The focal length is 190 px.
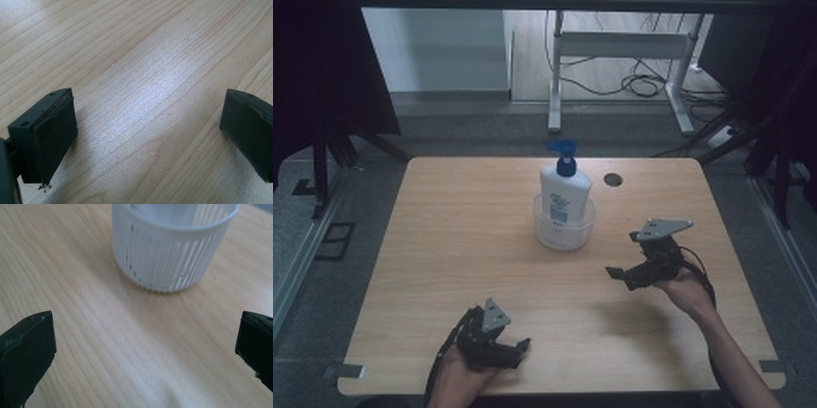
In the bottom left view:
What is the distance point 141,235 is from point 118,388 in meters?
0.13

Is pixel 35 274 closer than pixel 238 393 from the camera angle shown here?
No

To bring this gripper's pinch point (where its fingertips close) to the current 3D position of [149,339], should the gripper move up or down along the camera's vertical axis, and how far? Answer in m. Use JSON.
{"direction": "down", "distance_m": 0.027}

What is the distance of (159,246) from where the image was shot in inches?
6.31

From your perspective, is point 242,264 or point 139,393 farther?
point 242,264

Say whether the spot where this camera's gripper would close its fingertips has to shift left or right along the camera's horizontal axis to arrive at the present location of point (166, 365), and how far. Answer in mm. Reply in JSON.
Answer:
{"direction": "right", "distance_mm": 24}

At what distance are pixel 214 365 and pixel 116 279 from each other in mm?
143

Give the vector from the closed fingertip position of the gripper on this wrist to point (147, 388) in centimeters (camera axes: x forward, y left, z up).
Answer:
(4.7, -0.6, -6.4)

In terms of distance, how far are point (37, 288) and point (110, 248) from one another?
11.3cm

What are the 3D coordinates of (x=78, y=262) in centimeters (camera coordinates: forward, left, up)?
(24.5, 7.7, 5.9)

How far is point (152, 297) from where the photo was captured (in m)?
0.22

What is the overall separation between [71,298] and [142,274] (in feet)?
0.28

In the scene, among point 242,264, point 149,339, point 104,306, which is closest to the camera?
point 149,339

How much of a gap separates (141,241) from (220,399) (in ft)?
0.50

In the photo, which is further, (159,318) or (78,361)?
(159,318)

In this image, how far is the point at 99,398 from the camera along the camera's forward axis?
15.3 centimetres

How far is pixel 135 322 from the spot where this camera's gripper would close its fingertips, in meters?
0.09

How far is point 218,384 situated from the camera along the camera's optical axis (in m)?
0.17

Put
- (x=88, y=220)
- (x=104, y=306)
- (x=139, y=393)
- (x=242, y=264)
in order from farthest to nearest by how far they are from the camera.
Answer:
(x=88, y=220)
(x=242, y=264)
(x=104, y=306)
(x=139, y=393)

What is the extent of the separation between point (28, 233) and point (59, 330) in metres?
0.19

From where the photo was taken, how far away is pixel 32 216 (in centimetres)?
30.6

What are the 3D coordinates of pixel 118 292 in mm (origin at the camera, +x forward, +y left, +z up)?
(218, 22, 16)

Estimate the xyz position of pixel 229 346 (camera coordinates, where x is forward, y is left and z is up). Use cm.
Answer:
(18.6, -9.1, -4.0)

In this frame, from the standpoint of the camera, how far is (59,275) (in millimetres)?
230

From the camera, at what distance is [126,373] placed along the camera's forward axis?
0.543 feet

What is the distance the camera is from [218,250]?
27.5 cm

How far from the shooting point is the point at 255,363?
3.18 inches
